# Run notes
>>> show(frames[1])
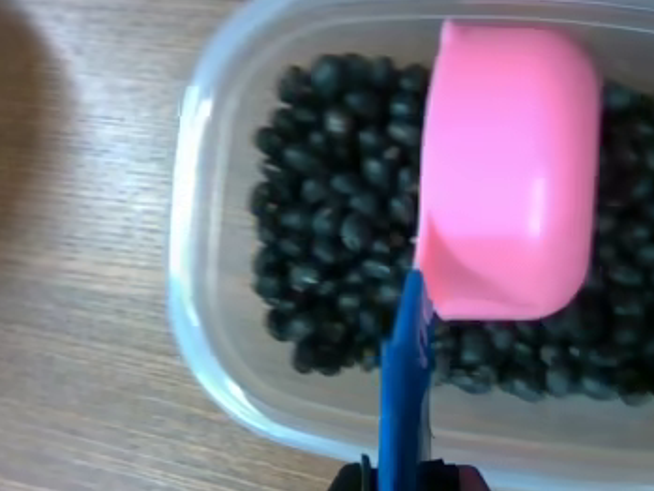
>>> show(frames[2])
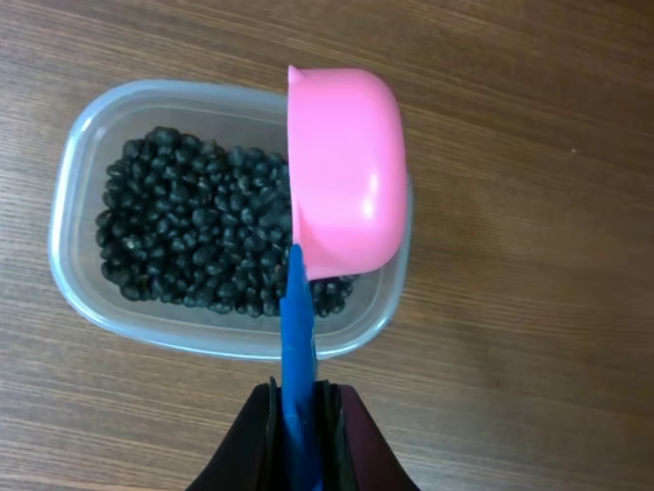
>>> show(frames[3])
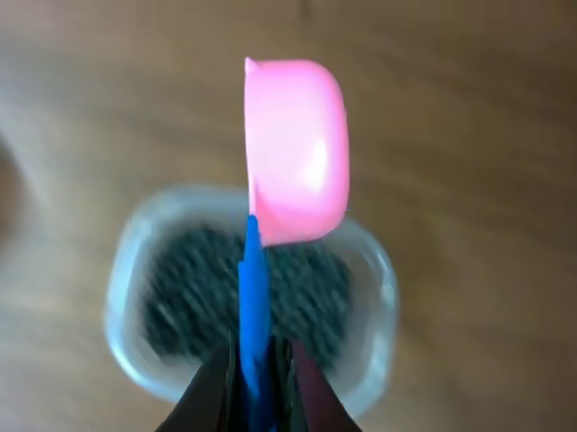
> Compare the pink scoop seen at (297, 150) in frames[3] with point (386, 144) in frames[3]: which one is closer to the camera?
pink scoop seen at (297, 150) in frames[3]
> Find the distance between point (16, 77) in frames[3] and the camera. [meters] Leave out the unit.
0.291
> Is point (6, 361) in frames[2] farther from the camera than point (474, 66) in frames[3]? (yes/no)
No
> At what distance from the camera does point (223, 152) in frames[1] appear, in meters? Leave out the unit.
0.159
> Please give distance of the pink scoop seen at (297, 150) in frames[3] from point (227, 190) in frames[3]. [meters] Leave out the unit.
0.185
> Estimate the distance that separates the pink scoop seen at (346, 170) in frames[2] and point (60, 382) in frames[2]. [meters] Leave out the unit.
0.222
